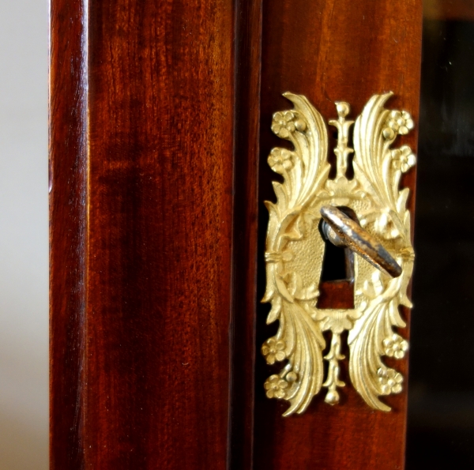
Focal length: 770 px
the keyhole longest dimension = 2.7 centimeters
the acanthus leaf ornament at pixel column 309, row 252 width (real) = 3.9 centimeters
the keyhole breadth = 0.9 centimeters
object length the acanthus leaf ornament at pixel column 309, row 252 = 7.9 centimeters
